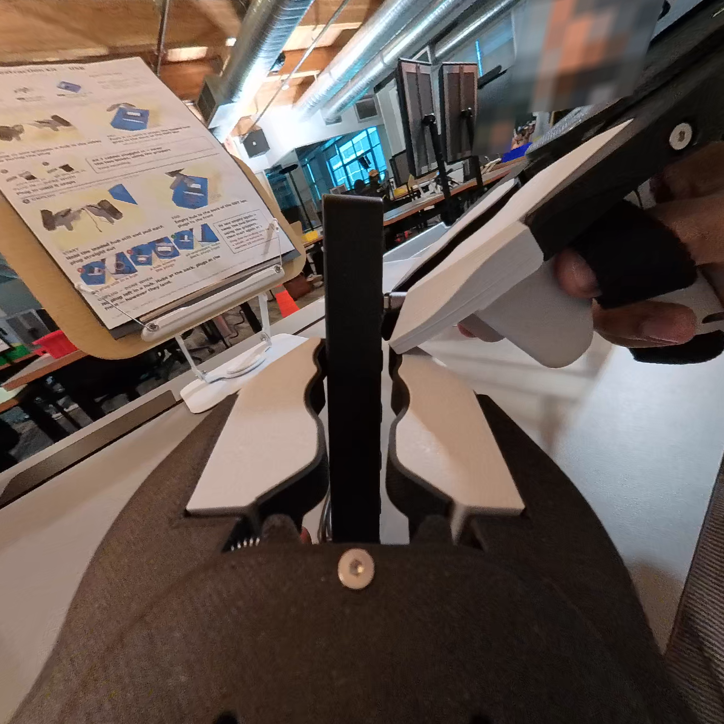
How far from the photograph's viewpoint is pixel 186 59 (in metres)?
4.270

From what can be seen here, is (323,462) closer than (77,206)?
Yes

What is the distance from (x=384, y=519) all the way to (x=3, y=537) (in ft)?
1.508

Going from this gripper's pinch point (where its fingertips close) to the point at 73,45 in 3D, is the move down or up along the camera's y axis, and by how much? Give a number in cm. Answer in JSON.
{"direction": "up", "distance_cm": 307.1}

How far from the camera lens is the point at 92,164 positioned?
0.409m

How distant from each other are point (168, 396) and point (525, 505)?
649 mm

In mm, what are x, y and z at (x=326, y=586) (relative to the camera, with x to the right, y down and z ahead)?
(-6, 36, 48)

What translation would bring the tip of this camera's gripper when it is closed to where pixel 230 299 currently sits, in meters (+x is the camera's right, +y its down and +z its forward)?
(-0.186, -0.081, 0.288)

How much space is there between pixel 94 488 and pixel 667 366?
0.602 meters

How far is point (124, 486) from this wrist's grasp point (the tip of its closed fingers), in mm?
377

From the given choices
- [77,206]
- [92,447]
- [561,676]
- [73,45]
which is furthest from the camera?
[73,45]

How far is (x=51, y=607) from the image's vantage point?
0.238m

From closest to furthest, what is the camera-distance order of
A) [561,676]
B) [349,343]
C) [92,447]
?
[561,676] → [349,343] → [92,447]

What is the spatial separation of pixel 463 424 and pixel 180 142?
0.609m

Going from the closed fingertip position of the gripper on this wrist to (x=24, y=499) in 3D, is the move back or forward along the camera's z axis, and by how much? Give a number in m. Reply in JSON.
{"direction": "forward", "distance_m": 0.265}

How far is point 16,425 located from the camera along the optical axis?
11.196ft

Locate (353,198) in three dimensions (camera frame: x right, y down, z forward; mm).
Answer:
(-3, -52, 97)

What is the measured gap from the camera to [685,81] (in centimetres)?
7.9

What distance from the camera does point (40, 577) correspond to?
0.271m

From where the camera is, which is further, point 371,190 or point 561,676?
point 371,190

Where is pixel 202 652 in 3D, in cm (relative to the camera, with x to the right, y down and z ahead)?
(-2.2, 4.0, 4.1)

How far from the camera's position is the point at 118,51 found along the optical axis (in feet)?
10.770

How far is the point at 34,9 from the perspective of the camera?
276.3 cm

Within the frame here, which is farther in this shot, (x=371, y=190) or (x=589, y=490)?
(x=371, y=190)

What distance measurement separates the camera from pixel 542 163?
127 mm

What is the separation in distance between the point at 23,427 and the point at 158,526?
5100 mm

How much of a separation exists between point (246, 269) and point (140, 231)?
0.447 feet
